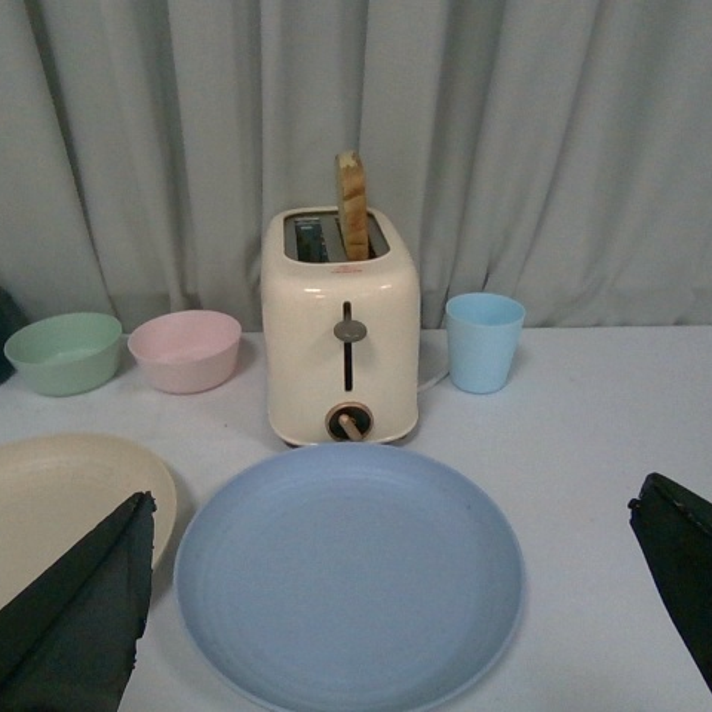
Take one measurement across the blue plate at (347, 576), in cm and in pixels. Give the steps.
Actual span ≈ 22.0 cm
Edges: (175, 577), (522, 577)
Span in the image = 522 − 175 = 347 px
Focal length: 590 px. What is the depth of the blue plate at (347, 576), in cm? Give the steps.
Depth = focal length × actual span / span in the image = 590 × 22.0 / 347 = 37.4 cm
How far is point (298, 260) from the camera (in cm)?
50.4
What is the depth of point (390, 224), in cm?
56.1
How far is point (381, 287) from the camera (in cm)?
44.9
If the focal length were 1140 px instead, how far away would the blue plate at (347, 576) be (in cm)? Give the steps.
Depth = focal length × actual span / span in the image = 1140 × 22.0 / 347 = 72.3 cm
